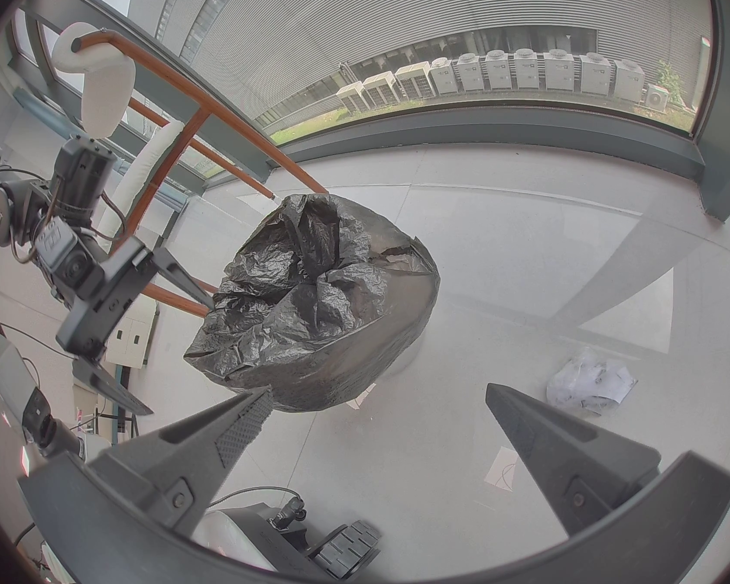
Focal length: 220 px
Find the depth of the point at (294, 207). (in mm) 237 millimeters.
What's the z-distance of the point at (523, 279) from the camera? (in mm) 303 millimeters.
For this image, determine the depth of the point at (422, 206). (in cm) 44.0 centimeters.
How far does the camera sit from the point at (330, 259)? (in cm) 25.2 centimeters.
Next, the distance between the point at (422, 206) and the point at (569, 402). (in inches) 16.6 inches.
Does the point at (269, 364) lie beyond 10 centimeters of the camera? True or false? True.
